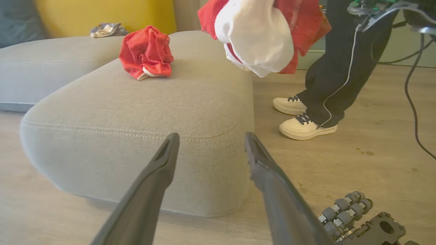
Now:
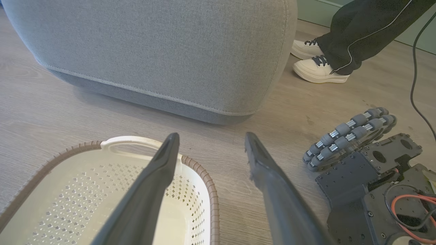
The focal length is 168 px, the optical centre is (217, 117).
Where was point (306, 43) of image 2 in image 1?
[289, 99]
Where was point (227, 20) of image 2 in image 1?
[186, 164]
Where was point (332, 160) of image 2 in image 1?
out of view
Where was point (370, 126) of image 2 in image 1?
[337, 221]
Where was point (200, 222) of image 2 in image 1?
out of view
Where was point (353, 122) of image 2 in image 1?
[321, 217]
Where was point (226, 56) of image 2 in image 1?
[193, 184]
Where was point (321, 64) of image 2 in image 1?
[305, 123]
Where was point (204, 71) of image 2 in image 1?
[180, 193]
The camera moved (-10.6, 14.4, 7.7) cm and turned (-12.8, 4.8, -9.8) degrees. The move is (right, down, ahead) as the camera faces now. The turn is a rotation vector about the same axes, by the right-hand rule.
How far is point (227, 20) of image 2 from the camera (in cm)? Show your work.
Match in image 1: (186, 164)
Lens distortion: small
Without the rotation = (186, 164) rotated by (12.8, -4.8, 9.8) degrees = (168, 119)
Shift in y = 119 − 20 = 99 px
Pixels from centre = 119 − 117 = 2 px
Depth = (focal length × move down − pixels from centre × move ahead) ÷ shift = (168 × 14.4 − 2 × 7.7) ÷ 99 = (2419.2 − 15.4) ÷ 99 = 2403.8 ÷ 99 = 24.3 cm
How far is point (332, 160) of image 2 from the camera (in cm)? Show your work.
Match in image 1: out of view, so can't triangulate
Depth ≈ 34.8 cm
